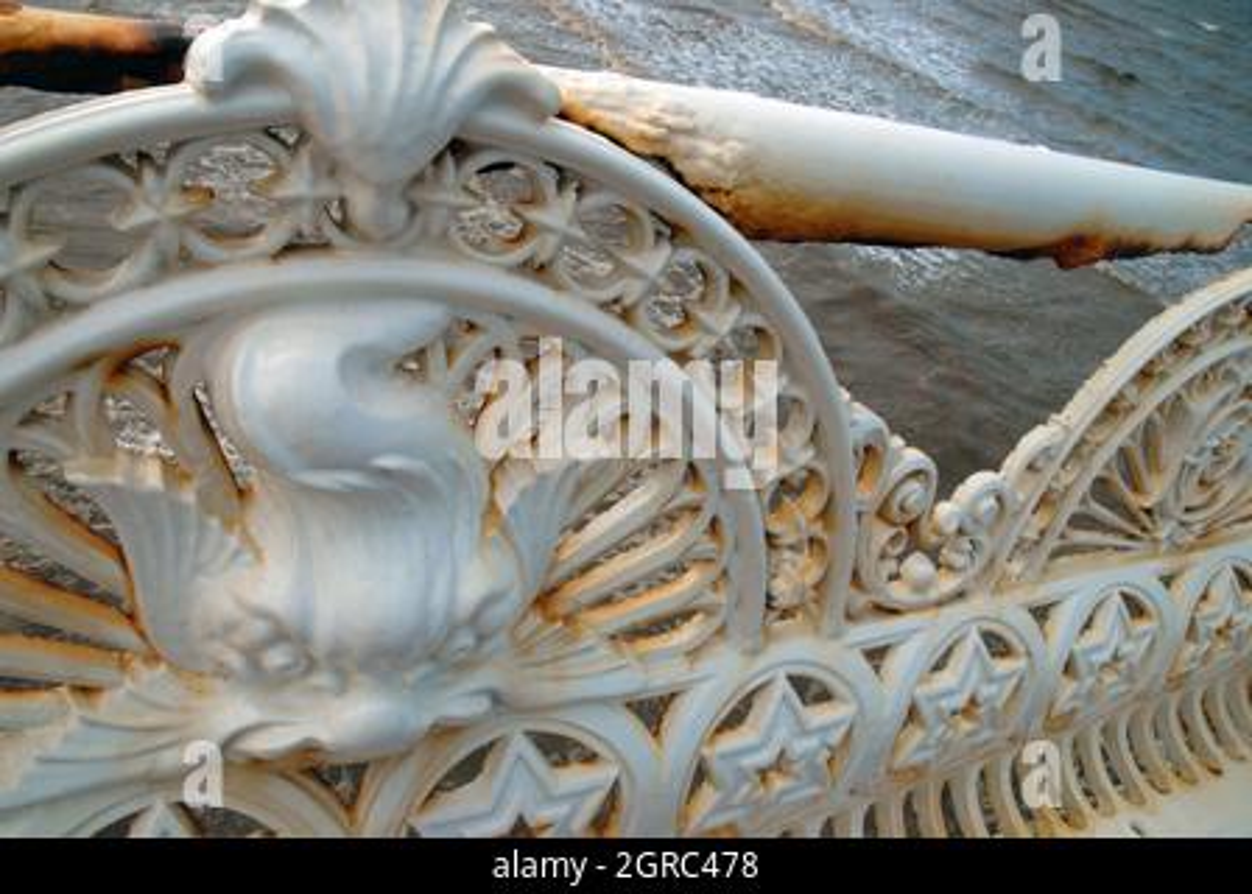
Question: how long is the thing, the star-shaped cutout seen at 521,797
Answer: 3.9 inches.

